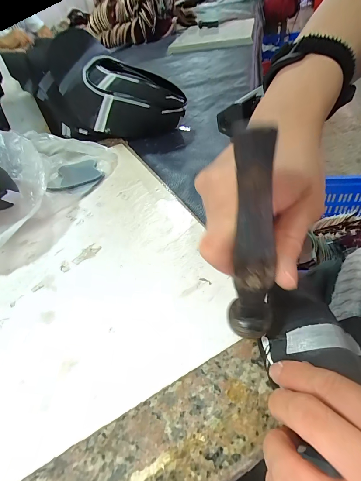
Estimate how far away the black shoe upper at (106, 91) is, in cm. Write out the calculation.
Endpoints: (46, 98), (187, 99)
True size ≈ 25.4 cm
Apparent size = √((187 − 46)² + (99 − 98)²) = 141 px
Focal length ≈ 260 px
Depth = focal length × true size ÷ apparent size = 260 × 25.4 ÷ 141 = 46.8 cm
